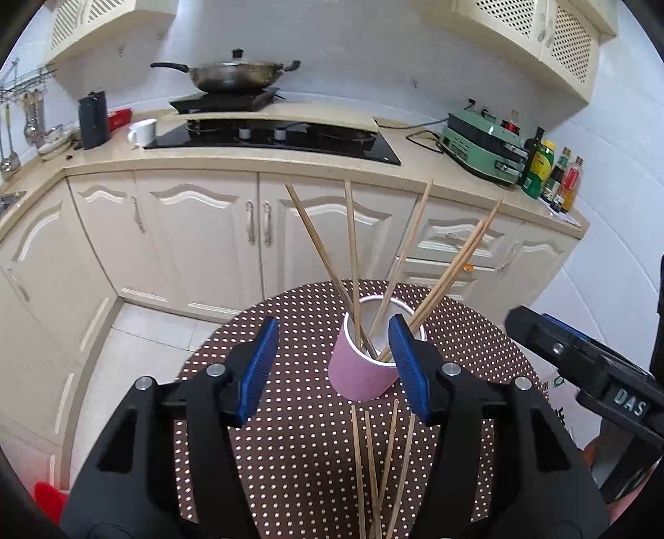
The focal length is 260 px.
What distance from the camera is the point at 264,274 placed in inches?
31.39

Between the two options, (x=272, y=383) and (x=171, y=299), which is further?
(x=171, y=299)

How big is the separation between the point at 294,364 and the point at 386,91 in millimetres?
1055

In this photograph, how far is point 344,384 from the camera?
0.249 m

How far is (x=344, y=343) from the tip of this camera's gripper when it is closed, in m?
0.098

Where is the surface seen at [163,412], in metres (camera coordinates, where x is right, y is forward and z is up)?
(-0.056, 0.058, -0.051)

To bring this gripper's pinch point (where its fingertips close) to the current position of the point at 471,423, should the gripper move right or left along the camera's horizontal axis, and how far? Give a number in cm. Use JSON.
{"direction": "right", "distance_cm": 3.6}

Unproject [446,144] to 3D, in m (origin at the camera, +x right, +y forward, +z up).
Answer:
(0.419, 0.823, 0.415)

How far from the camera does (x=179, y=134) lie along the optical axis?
630 mm

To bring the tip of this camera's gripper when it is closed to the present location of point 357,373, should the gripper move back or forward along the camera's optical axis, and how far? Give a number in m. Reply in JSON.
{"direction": "forward", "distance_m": 0.089}

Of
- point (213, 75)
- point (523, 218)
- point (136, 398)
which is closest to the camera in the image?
point (136, 398)

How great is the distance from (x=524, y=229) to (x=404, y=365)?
843 millimetres

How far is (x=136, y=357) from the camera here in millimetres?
807

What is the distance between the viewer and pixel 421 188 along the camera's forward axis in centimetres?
58.5

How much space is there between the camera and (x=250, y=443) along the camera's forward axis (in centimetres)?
20.5

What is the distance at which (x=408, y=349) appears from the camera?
0.287 feet

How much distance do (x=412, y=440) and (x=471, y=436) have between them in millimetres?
253

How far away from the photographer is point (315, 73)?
852mm

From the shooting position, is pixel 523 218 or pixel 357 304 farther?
pixel 523 218

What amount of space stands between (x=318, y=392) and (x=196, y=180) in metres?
0.574

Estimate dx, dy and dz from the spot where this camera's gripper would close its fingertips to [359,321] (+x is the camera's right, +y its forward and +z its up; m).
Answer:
(0.024, 0.100, -0.025)

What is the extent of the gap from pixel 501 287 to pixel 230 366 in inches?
41.06

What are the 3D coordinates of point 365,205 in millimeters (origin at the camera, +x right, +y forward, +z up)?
(79, 629, 126)

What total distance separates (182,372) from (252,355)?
0.247 metres

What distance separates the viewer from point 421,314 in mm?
230

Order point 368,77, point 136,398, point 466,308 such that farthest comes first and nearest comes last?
point 368,77 → point 466,308 → point 136,398

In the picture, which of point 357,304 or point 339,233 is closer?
point 357,304
